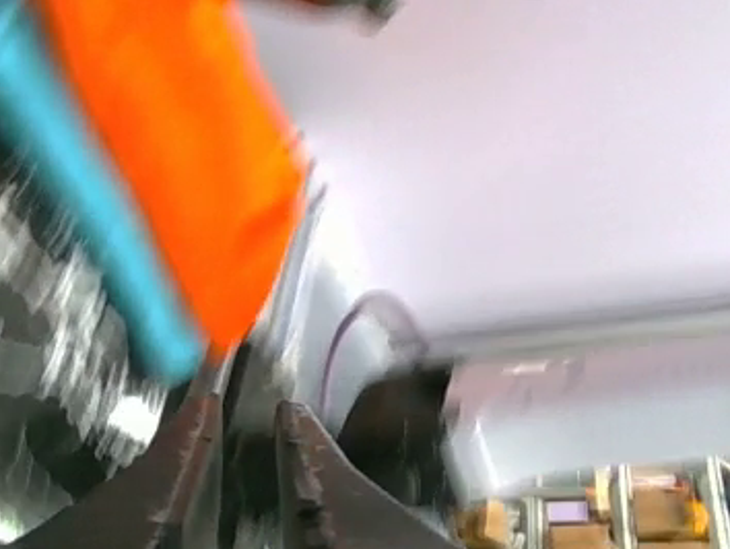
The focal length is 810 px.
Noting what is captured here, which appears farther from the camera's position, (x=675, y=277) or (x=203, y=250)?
(x=675, y=277)

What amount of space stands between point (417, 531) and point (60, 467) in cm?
30.3

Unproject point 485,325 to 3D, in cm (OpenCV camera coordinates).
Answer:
(12.1, 5.2, 84.2)

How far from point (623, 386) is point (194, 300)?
0.723ft

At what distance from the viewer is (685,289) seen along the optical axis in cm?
78.9

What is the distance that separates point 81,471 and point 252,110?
243 mm

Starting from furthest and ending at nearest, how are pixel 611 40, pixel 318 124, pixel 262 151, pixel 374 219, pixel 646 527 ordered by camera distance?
pixel 646 527, pixel 374 219, pixel 318 124, pixel 611 40, pixel 262 151

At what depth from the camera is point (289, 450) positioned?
12.1 centimetres

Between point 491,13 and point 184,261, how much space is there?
1.042ft

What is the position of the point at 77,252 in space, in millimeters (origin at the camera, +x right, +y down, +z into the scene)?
(-143, -11, 388)

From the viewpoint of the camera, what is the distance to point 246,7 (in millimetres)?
604

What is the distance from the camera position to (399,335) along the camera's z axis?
0.859m

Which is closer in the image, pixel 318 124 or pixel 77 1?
pixel 77 1

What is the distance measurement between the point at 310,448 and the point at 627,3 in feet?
1.811

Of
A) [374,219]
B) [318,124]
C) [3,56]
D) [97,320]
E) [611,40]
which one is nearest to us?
[3,56]

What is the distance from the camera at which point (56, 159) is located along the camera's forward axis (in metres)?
0.343

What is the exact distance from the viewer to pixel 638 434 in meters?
0.399

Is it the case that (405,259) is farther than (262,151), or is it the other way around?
(405,259)

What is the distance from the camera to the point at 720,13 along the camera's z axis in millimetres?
594

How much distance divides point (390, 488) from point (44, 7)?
0.941 feet

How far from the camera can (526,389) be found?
0.430 meters

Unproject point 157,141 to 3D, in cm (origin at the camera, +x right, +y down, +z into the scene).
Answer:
(-9.7, -6.3, 37.2)

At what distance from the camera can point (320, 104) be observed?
0.661m
